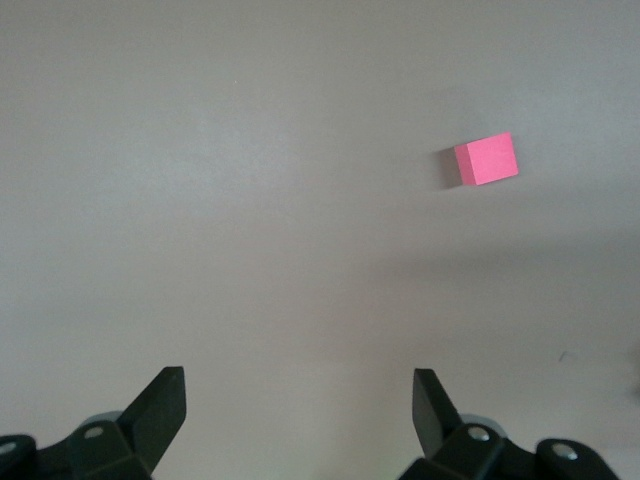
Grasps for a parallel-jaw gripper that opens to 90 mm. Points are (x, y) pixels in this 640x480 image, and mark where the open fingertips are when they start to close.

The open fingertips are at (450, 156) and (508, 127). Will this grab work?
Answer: Yes

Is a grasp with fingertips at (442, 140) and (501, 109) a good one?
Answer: No

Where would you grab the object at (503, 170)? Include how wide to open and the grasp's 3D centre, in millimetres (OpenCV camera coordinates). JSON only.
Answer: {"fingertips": [[477, 129], [496, 187]], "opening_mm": 88, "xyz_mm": [235, -122, 554]}

